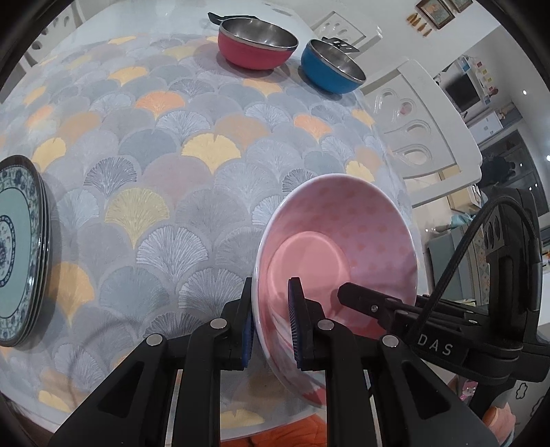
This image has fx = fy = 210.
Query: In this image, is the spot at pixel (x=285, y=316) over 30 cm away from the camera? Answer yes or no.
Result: no
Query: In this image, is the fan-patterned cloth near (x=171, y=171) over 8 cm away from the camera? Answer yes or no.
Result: yes
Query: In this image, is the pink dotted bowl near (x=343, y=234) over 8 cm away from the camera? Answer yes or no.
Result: yes
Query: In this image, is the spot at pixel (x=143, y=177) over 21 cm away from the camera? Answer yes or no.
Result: no
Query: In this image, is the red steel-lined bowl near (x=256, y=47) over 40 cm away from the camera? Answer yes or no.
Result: no
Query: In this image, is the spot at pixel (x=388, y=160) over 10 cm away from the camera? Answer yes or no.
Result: yes
